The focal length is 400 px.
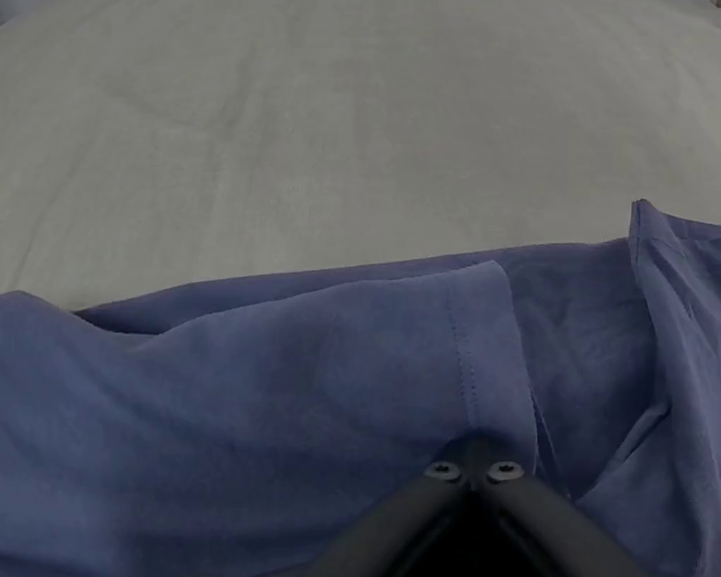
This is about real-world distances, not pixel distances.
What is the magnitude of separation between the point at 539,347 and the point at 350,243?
8.7cm

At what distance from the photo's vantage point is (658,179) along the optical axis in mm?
192

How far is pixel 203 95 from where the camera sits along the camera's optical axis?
24.6cm

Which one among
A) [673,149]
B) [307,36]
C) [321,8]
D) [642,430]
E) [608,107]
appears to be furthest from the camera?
[321,8]

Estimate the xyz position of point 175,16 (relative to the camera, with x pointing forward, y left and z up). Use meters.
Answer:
(0.369, 0.233, 0.292)

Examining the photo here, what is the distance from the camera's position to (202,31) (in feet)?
1.061

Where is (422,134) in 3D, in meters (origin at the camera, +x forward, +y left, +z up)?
(0.212, -0.031, 0.085)

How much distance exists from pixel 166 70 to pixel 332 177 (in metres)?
0.206

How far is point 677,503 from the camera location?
3.17 inches

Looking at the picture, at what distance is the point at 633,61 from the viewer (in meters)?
0.293

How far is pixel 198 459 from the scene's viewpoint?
0.357 ft

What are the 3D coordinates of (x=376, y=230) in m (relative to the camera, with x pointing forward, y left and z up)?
(0.173, -0.006, 0.025)

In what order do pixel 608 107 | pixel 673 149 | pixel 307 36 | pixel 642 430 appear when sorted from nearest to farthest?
pixel 642 430
pixel 673 149
pixel 608 107
pixel 307 36

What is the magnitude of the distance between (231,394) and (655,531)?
12.8cm

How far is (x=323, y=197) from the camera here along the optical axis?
18.6 cm

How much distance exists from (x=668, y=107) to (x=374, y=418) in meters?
0.340

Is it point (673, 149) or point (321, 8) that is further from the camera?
point (321, 8)

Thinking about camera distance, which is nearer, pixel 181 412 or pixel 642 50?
pixel 181 412

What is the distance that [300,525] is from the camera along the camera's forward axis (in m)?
0.103

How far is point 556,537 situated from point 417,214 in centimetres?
14.4

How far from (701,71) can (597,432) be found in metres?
0.472

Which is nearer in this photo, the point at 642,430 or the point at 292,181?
the point at 642,430

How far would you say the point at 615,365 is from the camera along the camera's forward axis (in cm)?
11.5
